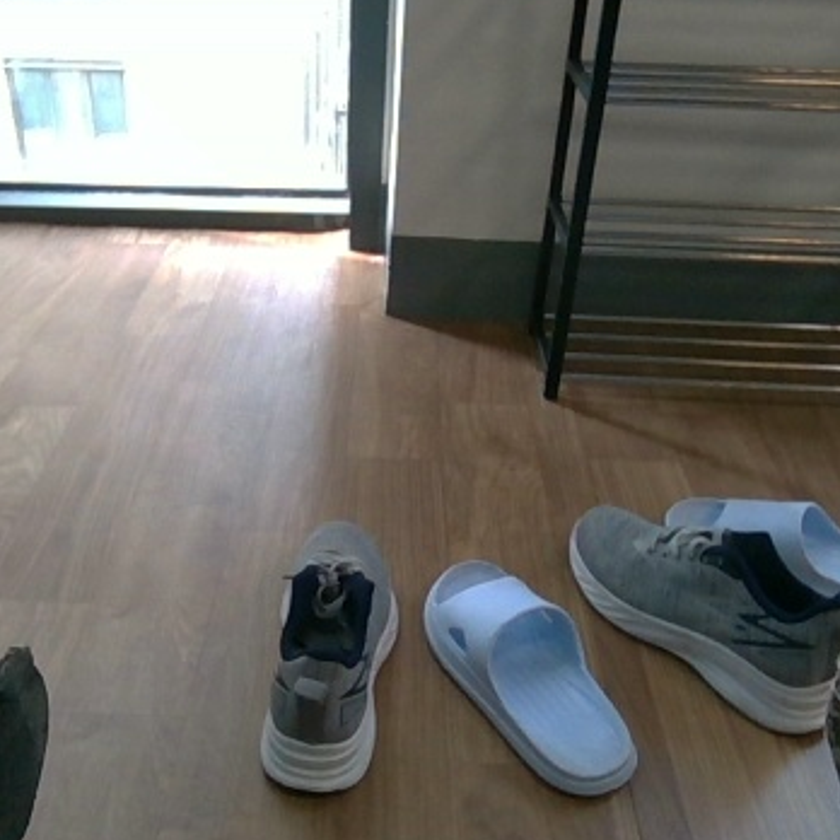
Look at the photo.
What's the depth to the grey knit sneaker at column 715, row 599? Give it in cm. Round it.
Roughly 77 centimeters.

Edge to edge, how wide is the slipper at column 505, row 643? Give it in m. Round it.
Roughly 0.10 meters.

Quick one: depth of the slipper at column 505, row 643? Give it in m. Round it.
Roughly 0.76 meters.

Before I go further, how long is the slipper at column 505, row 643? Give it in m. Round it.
Roughly 0.22 meters.

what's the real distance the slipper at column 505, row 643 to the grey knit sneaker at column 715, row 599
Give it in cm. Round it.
Roughly 18 centimeters.

